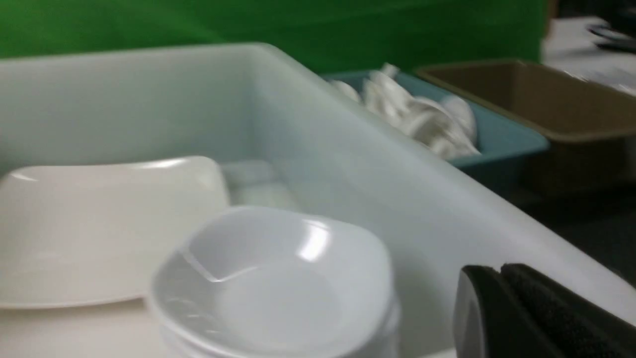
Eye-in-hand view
Question: Would you say the spot at pixel 438,278 sits under 17 inches away from the camera?
Answer: Yes

Question: Tell me the distance from the viewpoint to the spot at pixel 485,204.
Answer: Depth: 9.8 inches.

Question: Between the spot at pixel 180,144 and the spot at pixel 266,292, what's the distance?
Answer: Roughly 13.7 inches in a straight line.

Question: How far is the spot at pixel 598,137 away from the spot at pixel 271,142?
Answer: Somewhere around 15.1 inches.

Question: How far into the scene is the spot at pixel 45,78, counting from the camera?
Answer: Roughly 19.0 inches.

Question: Would the spot at pixel 598,137 be more than 30 inches from the camera in this shot?
Answer: No

Question: 20 inches: is the spot at pixel 266,292 farther than that from the camera?
Answer: No

